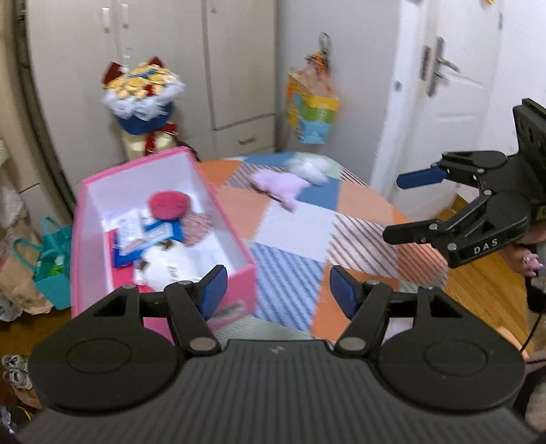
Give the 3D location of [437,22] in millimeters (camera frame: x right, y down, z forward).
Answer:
(524, -608, 520)

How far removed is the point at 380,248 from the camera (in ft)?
1.343

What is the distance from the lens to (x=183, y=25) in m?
0.747

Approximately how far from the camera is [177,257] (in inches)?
11.95

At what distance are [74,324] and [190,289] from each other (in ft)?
0.172

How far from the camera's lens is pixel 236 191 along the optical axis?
0.517 m

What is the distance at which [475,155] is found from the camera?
19.6cm

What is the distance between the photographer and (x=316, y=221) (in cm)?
45.8

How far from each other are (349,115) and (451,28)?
1.815 ft

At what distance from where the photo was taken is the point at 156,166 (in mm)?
415

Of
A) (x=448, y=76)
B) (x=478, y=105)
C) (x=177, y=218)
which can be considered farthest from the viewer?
(x=478, y=105)

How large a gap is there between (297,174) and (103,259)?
407mm

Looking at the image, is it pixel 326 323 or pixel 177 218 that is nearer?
pixel 326 323

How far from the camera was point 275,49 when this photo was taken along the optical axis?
104.5 cm

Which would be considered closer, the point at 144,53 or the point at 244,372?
the point at 244,372

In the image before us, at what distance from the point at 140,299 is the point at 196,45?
41.57 inches

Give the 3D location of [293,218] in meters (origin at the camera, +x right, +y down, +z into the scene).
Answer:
(0.033, 0.014, 0.458)
